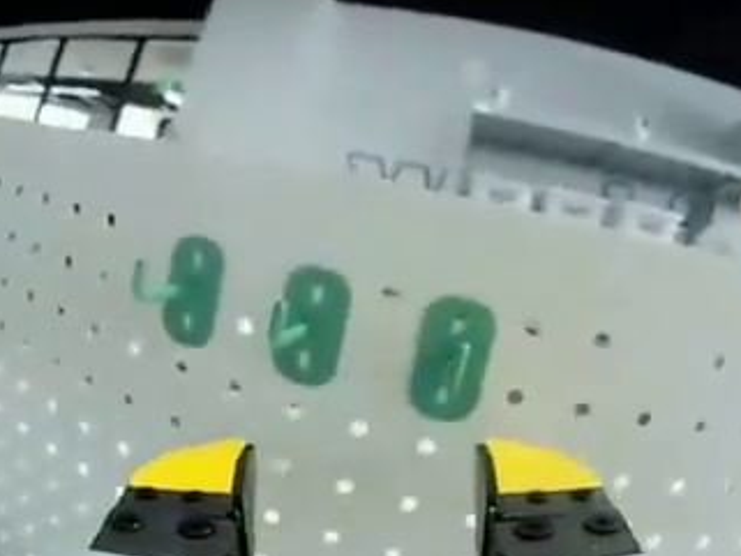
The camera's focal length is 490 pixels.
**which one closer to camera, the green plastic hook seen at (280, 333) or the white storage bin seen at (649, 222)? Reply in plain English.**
The nearer one is the green plastic hook.

